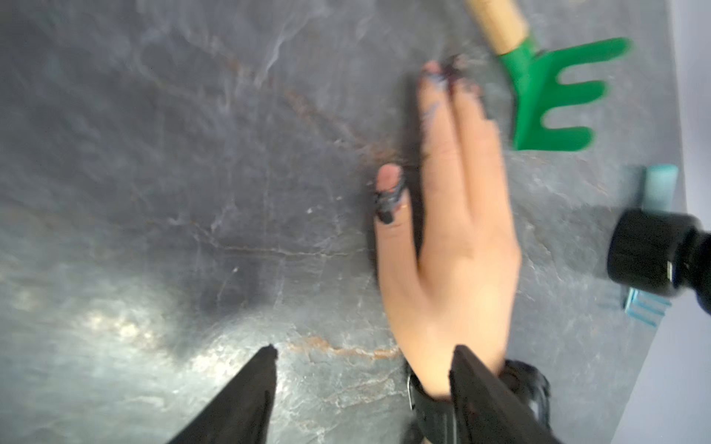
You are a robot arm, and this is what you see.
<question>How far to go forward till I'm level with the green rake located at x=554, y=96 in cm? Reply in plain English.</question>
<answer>12.4cm more.</answer>
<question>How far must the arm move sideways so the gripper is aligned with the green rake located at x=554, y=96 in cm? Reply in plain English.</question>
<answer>Just about 13.3cm to the right.</answer>
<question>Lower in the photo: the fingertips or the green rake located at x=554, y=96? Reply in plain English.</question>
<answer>The fingertips are lower in the photo.</answer>
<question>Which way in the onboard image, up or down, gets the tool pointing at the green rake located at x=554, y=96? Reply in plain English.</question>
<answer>Up, as the camera sees it.</answer>
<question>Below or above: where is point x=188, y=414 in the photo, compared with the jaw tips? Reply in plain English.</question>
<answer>Point x=188, y=414 appears below the jaw tips in the photo.</answer>
